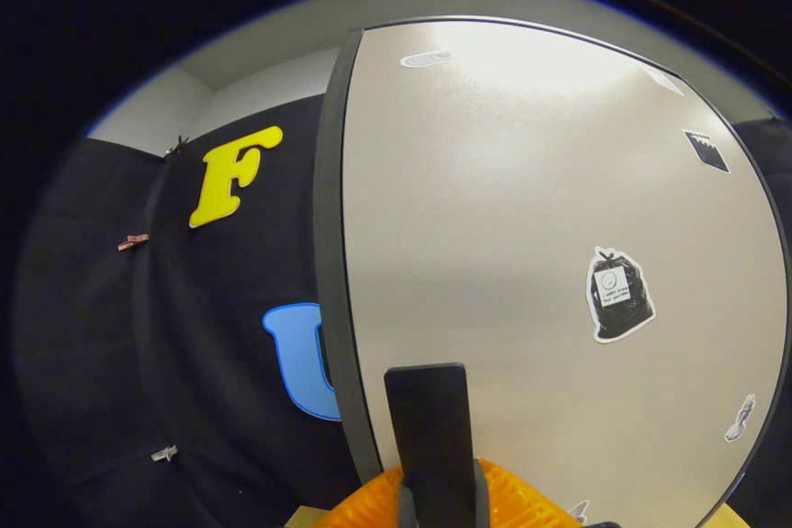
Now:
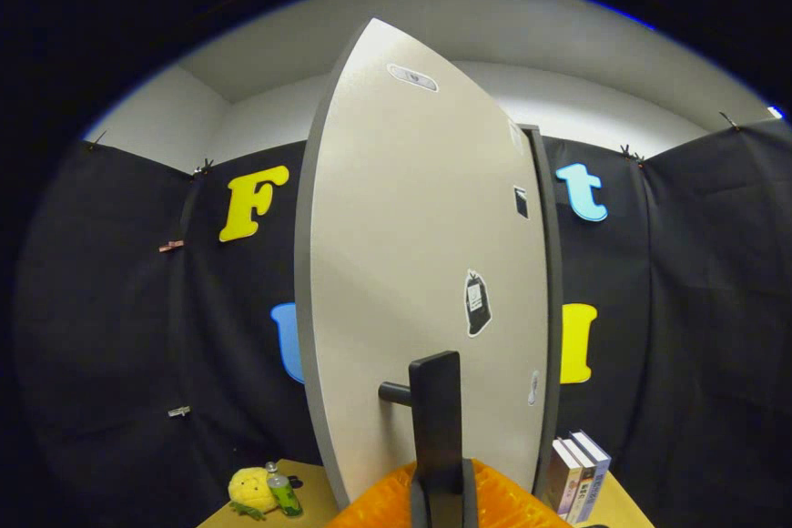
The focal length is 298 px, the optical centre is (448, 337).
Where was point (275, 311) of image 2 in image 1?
[269, 318]
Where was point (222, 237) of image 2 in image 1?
[193, 221]
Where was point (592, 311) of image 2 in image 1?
hidden
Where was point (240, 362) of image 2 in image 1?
[228, 386]
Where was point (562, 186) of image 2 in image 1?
hidden
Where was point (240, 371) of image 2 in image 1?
[230, 398]
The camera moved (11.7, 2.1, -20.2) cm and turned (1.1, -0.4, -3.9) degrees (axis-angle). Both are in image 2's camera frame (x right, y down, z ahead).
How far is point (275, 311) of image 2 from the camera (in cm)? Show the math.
Match in image 1: (269, 318)
Lens distortion: too large to triangulate
Estimated depth ≈ 78.5 cm
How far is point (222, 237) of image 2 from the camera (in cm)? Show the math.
Match in image 1: (193, 221)
Lens distortion: too large to triangulate
Estimated depth ≈ 77.0 cm
